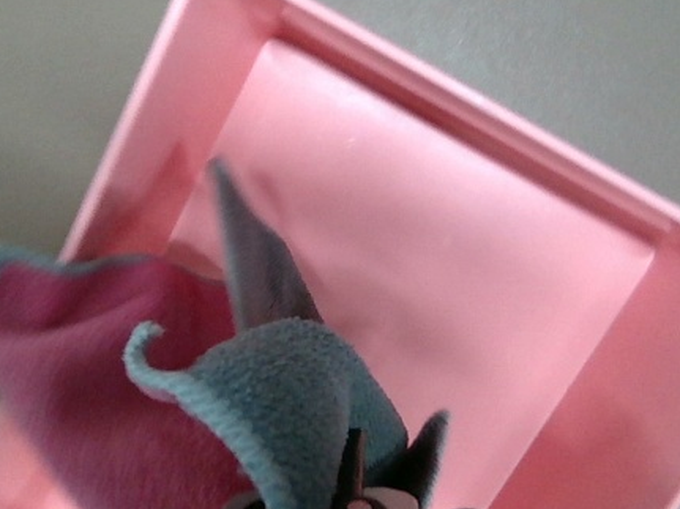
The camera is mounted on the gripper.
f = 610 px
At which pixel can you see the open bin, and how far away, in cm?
(526, 314), 31 centimeters
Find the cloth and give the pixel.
(202, 408)
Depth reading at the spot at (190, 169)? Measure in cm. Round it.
28 centimeters
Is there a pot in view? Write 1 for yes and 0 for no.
0
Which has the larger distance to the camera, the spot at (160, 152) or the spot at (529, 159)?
the spot at (529, 159)
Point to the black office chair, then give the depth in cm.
The camera can't see the black office chair from here.
